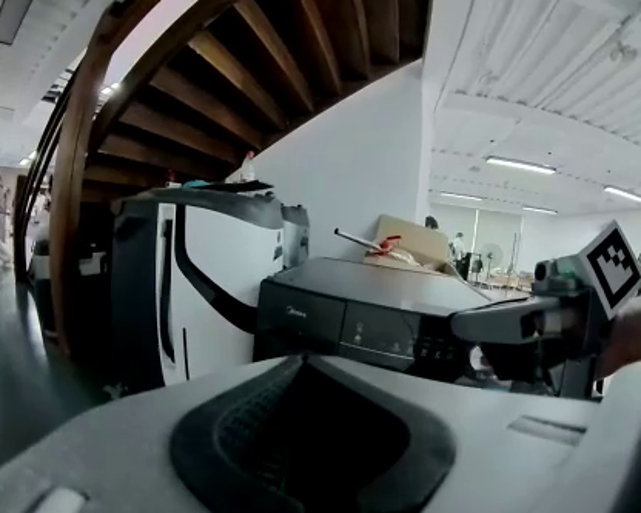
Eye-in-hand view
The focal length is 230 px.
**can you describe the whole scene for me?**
it's a wide, distorted view of a bright indoor space with white walls and long ceiling lights. a dark wooden staircase curves overhead on the left, with a black and white machine below it and a dark boxy appliance in the middle. on the right there's a gripper-like device with a black and white square marker, and a pale surface with a dark opening fills the front.

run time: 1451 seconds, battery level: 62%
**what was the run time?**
1451 seconds

**The spot at pixel <174, 270> is it farther from camera than the wooden staircase at <258, 56>? Write 1 for yes and 0 for no.**
0

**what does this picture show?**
it shows a room with a couple of machines near a curved wooden staircase, with a marker-tagged gripper-like device on the right.

**Estimate how far from the lens the spot at pixel <198, 165> is. [cm]**
Around 179.0cm.

**how far away is the spot at pixel <108, 80> from the camera in this shot
[cm]**
Around 97.1cm.

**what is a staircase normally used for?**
it's for walking up or down between floors.

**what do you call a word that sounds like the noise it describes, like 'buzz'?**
it's called onomatopoeia.

